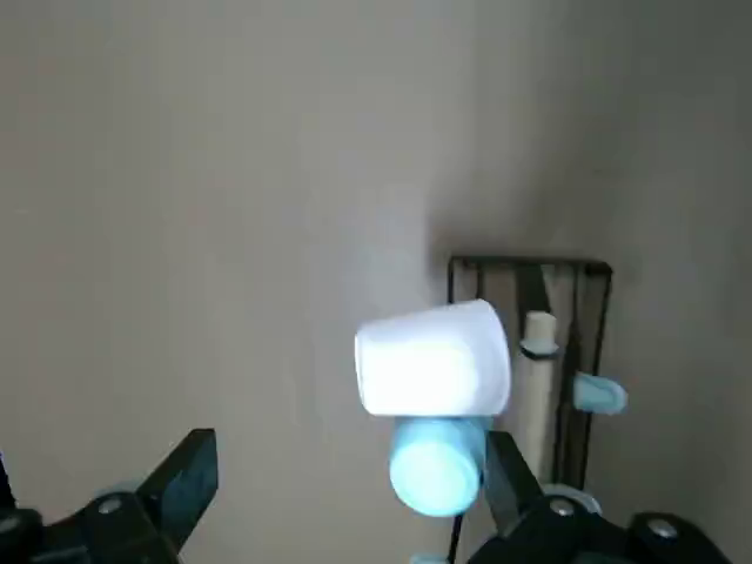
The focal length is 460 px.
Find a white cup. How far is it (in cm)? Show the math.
Position in the image: (435, 363)
Endpoints: (356, 362), (508, 356)
Span in the image = √((508 − 356)² + (362 − 356)²) = 152 px
Actual span ≈ 9.0 cm
Depth = focal length × actual span ÷ span in the image = 460 × 9.0 ÷ 152 = 27.2 cm
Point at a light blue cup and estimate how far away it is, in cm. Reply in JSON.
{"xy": [437, 461], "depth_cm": 28.3}
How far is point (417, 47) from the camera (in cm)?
36.8
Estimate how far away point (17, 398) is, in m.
0.603
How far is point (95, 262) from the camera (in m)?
0.509
